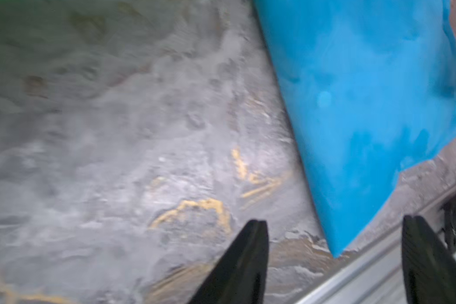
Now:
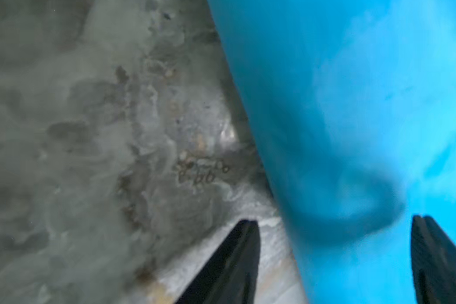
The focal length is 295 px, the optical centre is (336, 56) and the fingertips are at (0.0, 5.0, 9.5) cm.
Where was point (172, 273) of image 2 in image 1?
[246, 156]
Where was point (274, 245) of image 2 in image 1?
[290, 153]
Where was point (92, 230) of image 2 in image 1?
[218, 125]
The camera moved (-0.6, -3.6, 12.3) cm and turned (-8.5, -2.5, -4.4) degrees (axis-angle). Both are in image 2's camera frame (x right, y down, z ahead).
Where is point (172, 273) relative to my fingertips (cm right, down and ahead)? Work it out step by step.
Same point in image 1: (246, 156)
Lens distortion: small
Corrected for the turn = (246, 156) rotated by (8.5, 2.5, 4.4) degrees = (257, 102)
Parallax in y = 102 - 273 = -171 px
Pixels from centre = 102 - 56 = 46 px
Depth = (focal length × move down - pixels from centre × move ahead) / parallax = (295 × (-3.6) - 46 × 12.3) / (-171) = (-1062 - 565.8) / (-171) = -1627.8 / (-171) = 9.5 cm
Right of the camera ≈ -5.3 cm
Down from the camera ≈ 6.6 cm
From the fingertips = (right, down, depth) - fingertips = (-5.3, 6.6, 9.5) - (0.0, 5.0, 9.5) = (-5.3, 1.6, 0.0) cm
Between the fingers? no
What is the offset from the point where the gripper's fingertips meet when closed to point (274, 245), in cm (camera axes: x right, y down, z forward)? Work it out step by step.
Same point in image 1: (290, 153)
Lens distortion: small
Corrected for the turn = (290, 153) rotated by (8.5, 2.5, 4.4) degrees = (299, 103)
Parallax in y = 103 - 245 = -142 px
Pixels from centre = 103 - 56 = 47 px
Depth = (focal length × move down - pixels from centre × move ahead) / parallax = (295 × (-3.6) - 47 × 12.3) / (-142) = (-1062 - 578.1) / (-142) = -1640.1 / (-142) = 11.5 cm
Right of the camera ≈ -2.4 cm
Down from the camera ≈ 6.9 cm
From the fingertips = (right, down, depth) - fingertips = (-2.4, 6.9, 11.5) - (0.0, 5.0, 9.5) = (-2.4, 1.9, 2.0) cm
Between the fingers? no
